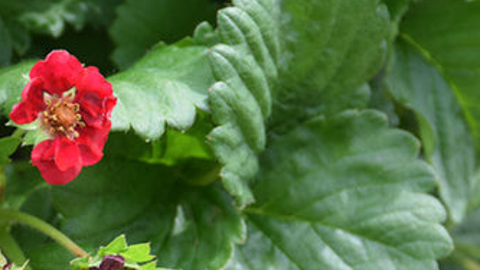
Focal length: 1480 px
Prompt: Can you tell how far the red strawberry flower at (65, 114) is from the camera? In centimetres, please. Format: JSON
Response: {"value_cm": 33.6}

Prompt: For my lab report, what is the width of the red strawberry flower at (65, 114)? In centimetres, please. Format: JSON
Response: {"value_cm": 3.0}

